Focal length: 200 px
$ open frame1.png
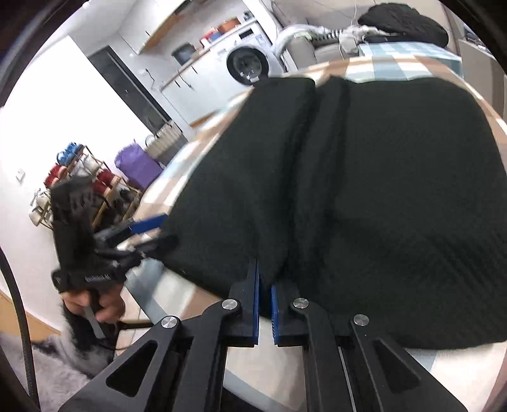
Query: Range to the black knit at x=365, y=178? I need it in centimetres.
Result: 14.1cm
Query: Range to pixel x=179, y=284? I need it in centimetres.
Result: 18.3cm
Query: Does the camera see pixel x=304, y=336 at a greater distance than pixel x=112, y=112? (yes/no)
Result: No
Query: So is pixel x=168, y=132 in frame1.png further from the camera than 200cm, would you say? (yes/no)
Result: No
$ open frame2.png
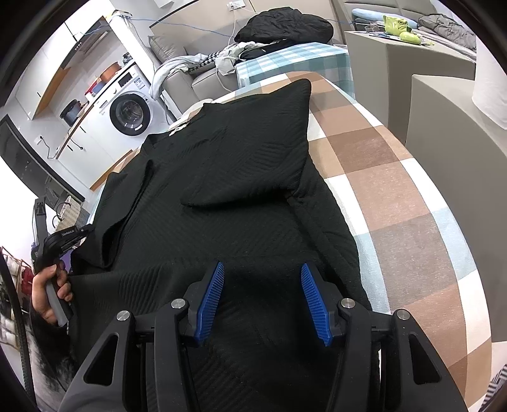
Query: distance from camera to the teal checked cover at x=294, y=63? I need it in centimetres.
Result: 73.7cm
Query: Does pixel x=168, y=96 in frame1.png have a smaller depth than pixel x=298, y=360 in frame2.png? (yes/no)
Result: No
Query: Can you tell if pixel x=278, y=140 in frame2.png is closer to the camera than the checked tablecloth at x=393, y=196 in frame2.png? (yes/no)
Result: No
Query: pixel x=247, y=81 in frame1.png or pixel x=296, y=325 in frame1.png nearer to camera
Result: Pixel x=296, y=325 in frame1.png
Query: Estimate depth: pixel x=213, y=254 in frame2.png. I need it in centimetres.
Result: 17.6cm
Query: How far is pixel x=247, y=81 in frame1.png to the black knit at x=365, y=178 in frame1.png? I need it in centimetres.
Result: 244.1cm
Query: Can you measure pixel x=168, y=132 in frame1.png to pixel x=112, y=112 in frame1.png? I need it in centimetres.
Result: 96.1cm
